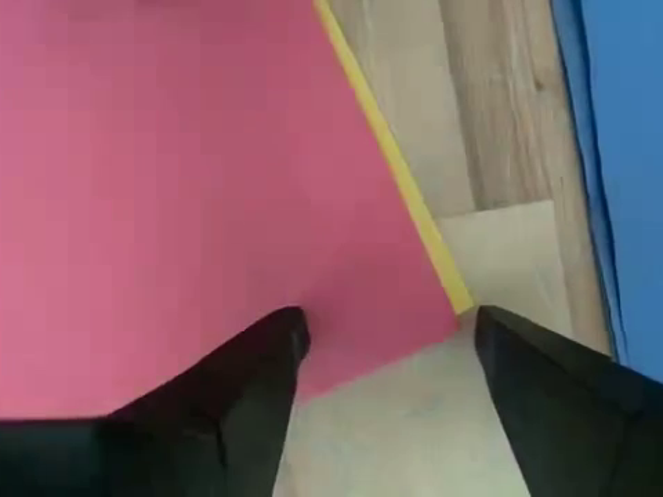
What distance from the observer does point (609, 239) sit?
0.351 ft

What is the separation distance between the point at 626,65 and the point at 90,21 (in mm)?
131

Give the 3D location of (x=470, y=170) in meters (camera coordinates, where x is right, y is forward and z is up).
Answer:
(0.034, 0.108, 0.019)

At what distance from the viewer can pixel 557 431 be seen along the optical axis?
7.2cm

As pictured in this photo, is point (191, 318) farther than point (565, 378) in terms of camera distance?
Yes

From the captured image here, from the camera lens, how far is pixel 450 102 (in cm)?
10.8

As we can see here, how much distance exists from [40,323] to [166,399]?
0.234 ft

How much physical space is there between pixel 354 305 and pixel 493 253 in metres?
0.036

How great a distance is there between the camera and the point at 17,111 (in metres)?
0.113

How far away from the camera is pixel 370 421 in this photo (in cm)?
11.0

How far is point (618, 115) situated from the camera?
0.106 m

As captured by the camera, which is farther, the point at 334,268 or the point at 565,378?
the point at 334,268

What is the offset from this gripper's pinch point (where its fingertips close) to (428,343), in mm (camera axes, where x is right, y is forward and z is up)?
(7, 1, -4)

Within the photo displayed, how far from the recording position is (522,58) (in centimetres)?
10.7

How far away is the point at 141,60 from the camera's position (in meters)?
0.112

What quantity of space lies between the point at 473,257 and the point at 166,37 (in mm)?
92

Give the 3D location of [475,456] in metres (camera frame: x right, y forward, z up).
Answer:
(0.036, 0.109, -0.052)

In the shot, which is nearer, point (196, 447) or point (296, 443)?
point (196, 447)

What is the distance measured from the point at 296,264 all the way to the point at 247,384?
0.047 m

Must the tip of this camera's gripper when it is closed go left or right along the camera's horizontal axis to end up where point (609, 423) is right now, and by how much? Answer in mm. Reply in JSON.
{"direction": "right", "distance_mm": 22}

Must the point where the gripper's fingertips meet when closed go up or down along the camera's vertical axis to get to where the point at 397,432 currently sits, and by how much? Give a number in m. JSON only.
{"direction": "down", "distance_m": 0.027}

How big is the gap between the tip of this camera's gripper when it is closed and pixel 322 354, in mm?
20

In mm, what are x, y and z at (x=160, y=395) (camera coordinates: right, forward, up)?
(-23, 63, -20)

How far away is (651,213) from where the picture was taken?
106 mm
